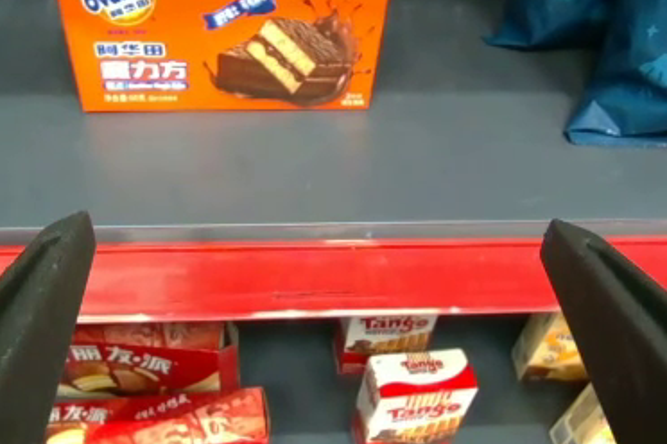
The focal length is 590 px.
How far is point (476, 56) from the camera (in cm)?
41.4
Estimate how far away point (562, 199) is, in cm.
30.9
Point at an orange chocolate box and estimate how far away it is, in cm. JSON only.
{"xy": [221, 20], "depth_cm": 30.2}
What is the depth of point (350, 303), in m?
0.299
